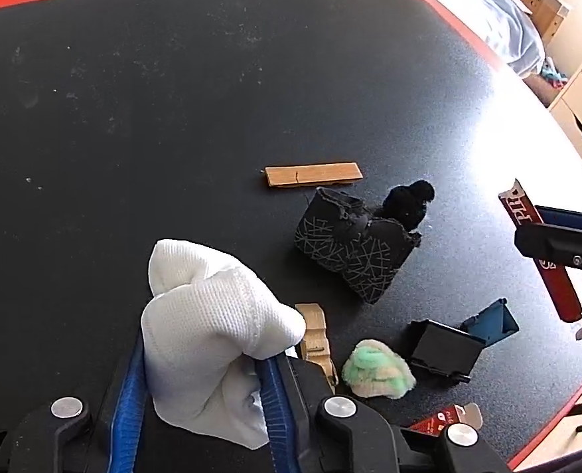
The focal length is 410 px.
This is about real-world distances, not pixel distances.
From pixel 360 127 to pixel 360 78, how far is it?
0.204 feet

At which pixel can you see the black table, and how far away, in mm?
(0, 180), 174 mm

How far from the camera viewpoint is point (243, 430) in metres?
0.112

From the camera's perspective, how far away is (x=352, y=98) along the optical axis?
0.949 ft

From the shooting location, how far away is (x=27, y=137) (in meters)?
0.192

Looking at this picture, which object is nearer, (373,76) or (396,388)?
(396,388)

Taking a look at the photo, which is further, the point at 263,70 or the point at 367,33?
the point at 367,33

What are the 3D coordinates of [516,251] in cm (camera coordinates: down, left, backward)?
(1.1, -16.6, -26.5)

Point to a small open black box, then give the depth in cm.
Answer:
[451, 346], 19.3 cm

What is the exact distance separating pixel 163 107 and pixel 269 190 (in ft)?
0.276

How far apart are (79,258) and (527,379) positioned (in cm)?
26.4

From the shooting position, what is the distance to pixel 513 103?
0.385 meters

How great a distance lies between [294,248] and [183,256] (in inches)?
3.81

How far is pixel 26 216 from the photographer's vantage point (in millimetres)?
170

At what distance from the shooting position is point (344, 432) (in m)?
0.074

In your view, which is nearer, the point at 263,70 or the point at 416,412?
the point at 416,412

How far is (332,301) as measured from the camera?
200 mm

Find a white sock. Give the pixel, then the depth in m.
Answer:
(212, 333), 0.092 m

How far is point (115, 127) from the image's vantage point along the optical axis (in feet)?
0.700

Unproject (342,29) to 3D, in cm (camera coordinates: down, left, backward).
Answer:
(-18.9, -5.6, -34.5)
